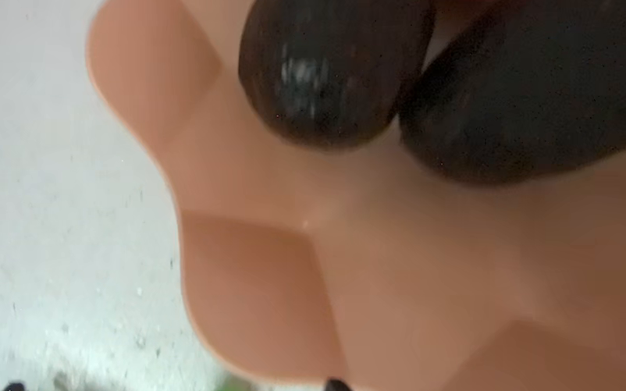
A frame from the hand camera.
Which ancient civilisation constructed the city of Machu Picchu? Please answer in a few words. The Inca civilisation
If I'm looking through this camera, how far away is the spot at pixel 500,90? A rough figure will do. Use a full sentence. The spot at pixel 500,90 sits 168 millimetres from the camera.
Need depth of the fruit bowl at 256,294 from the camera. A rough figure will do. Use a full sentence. Along the camera's viewing axis, the fruit bowl at 256,294 is 174 millimetres out.
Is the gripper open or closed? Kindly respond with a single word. Open
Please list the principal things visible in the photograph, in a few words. Scalloped peach-coloured bowl, two dark rounded objects, pale speckled surface
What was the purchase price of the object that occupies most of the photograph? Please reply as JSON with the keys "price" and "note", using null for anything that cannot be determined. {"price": null, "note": "The purchase price cannot be determined from the photograph."}
